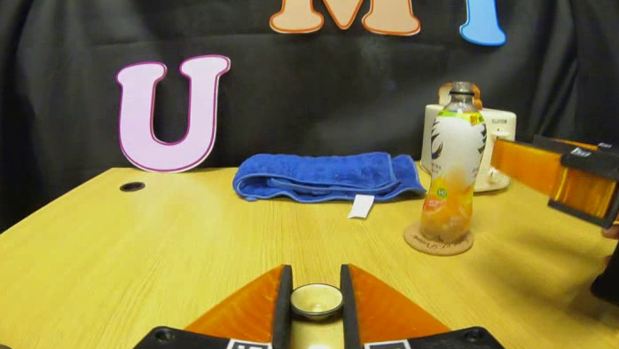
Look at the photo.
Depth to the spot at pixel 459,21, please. 536 mm.
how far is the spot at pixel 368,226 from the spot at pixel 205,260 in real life 213 mm.
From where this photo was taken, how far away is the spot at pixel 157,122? 612 mm.
